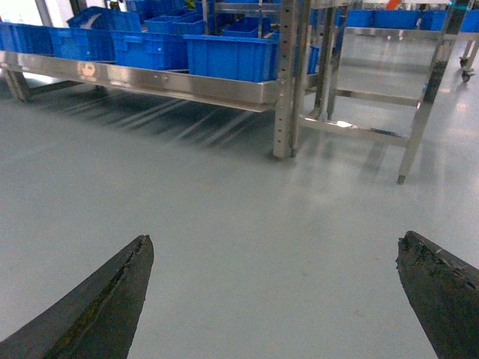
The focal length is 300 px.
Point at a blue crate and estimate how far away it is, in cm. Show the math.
Position in the image: (19, 37)
Endpoints: (25, 53), (27, 24)
Size in the image = sqrt((27 - 25)**2 + (53 - 24)**2) = 29 px
Actual size ~ 15.2 cm
Depth = focal length * actual size / size in the image = 300 * 15.2 / 29 = 157.2 cm
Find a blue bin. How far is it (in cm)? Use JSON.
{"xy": [242, 59], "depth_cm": 111.3}
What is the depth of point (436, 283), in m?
0.082
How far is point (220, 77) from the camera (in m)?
1.183
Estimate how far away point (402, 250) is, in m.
0.106
